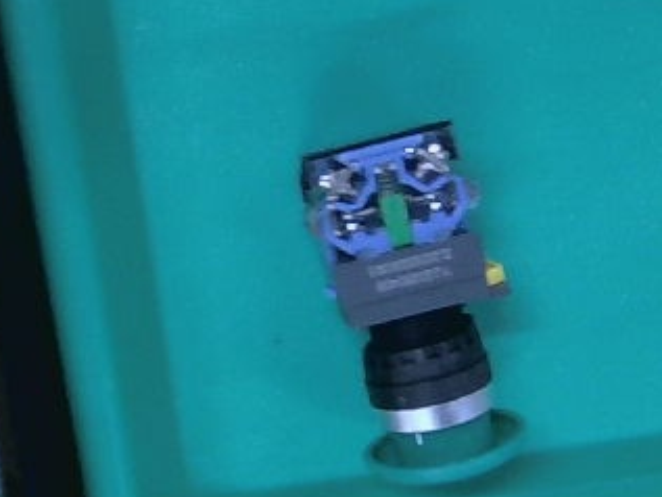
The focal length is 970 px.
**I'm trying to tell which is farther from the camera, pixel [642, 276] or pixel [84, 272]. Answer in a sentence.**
Ranking pixel [642, 276] and pixel [84, 272] by depth, the farther comes out as pixel [642, 276].

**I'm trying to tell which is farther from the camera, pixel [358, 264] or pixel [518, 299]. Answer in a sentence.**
Ranking pixel [358, 264] and pixel [518, 299] by depth, the farther comes out as pixel [518, 299].

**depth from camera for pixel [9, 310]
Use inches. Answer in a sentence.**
Looking through the camera, pixel [9, 310] is about 8.9 in away.

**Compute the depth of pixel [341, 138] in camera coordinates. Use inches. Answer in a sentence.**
Relative to the camera, pixel [341, 138] sits at a depth of 9.3 in.

